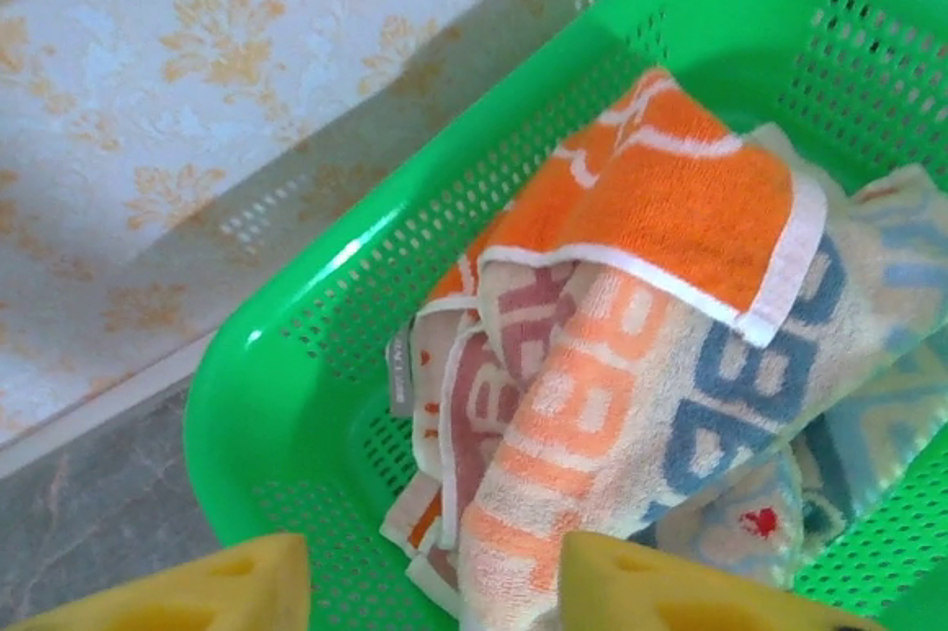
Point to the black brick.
not in the image
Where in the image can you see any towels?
column 636, row 342
